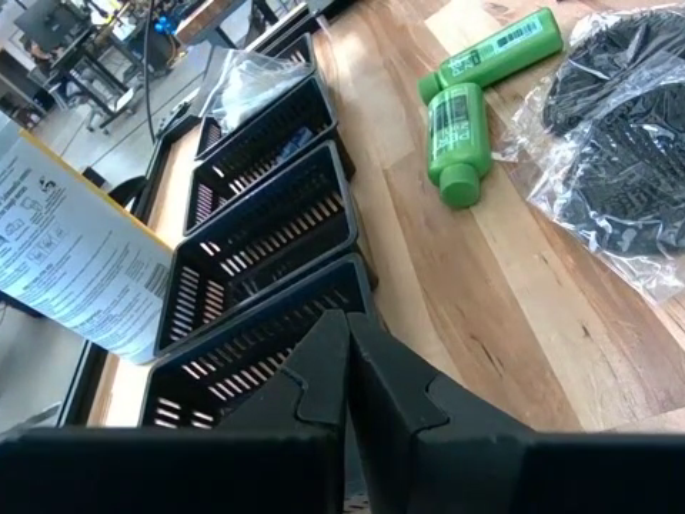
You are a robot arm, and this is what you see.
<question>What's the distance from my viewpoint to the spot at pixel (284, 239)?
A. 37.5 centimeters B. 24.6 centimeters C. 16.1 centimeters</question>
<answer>A.</answer>
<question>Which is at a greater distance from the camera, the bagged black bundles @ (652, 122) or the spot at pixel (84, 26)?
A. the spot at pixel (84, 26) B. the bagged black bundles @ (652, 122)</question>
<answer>A.</answer>
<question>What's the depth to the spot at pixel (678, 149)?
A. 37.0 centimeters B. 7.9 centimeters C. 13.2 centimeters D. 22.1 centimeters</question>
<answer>D.</answer>
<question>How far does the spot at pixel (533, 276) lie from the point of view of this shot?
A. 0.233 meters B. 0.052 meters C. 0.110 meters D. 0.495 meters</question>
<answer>A.</answer>
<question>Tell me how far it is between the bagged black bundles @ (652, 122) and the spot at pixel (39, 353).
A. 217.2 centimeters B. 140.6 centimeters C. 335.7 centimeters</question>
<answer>C.</answer>
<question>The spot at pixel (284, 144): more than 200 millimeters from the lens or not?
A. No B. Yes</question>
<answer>B.</answer>
